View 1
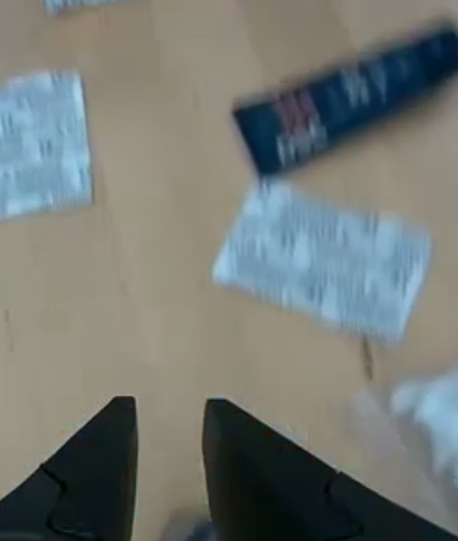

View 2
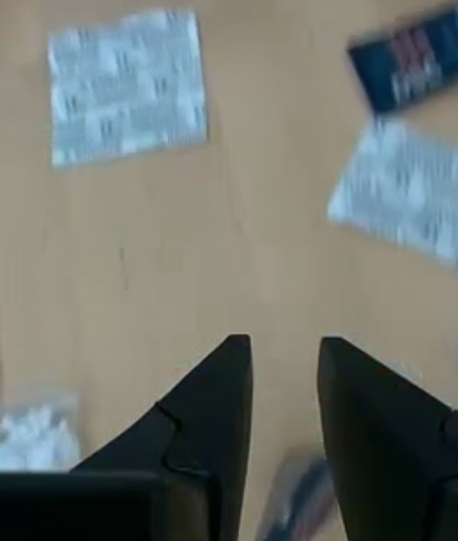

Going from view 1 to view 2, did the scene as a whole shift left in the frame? no
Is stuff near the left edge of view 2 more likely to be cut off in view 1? yes
